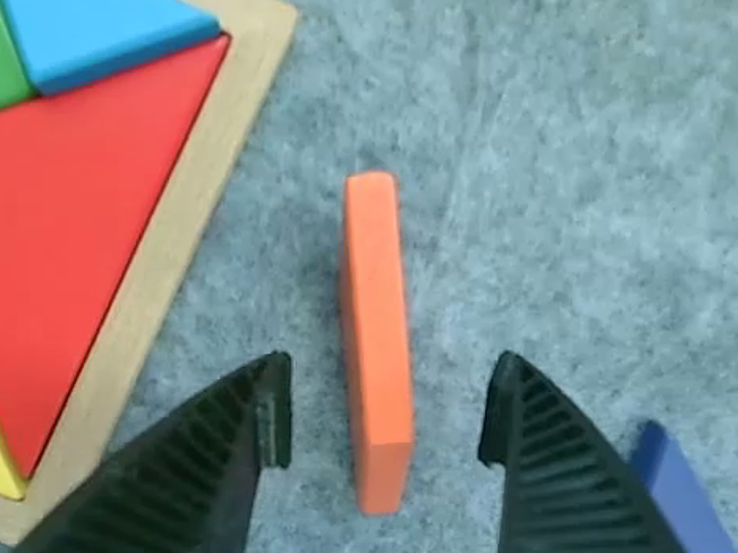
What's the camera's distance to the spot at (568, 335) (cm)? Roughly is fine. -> 16
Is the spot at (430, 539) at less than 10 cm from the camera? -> no
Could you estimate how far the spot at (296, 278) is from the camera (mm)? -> 148
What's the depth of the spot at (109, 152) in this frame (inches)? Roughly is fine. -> 5
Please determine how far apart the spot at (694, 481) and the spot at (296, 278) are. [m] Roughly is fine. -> 0.10
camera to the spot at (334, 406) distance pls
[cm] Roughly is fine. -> 15
